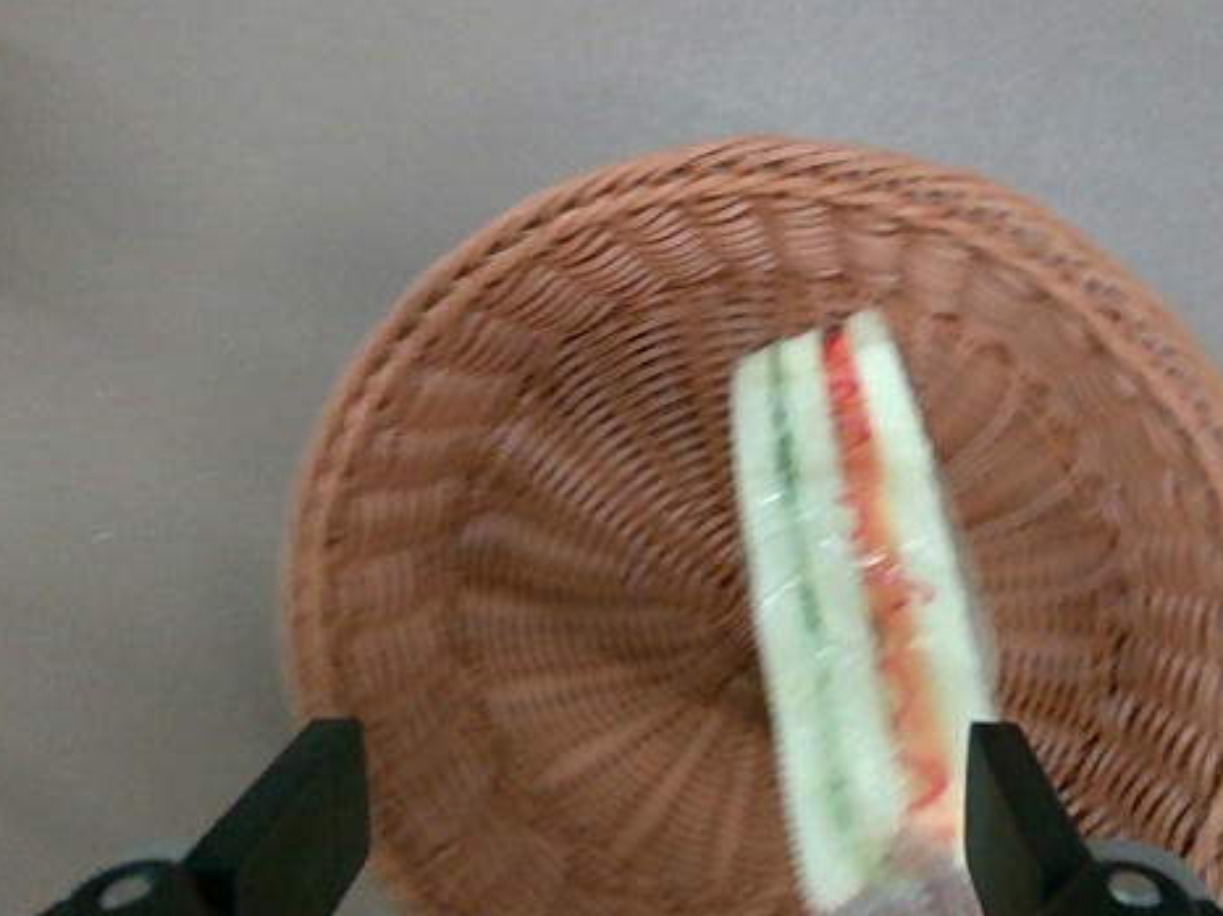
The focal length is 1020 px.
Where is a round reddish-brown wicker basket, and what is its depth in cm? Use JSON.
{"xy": [560, 555], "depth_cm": 33.6}
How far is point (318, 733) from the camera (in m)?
0.138
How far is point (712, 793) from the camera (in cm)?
34.4
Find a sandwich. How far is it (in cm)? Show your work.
Pixel: (854, 607)
Edges: (758, 656), (981, 619)
Apparent size = √((981 − 758)² + (656 − 619)²) = 226 px
Physical size ≈ 5.4 cm
Depth = focal length × physical size ÷ apparent size = 1020 × 5.4 ÷ 226 = 24.4 cm
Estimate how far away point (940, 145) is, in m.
0.316
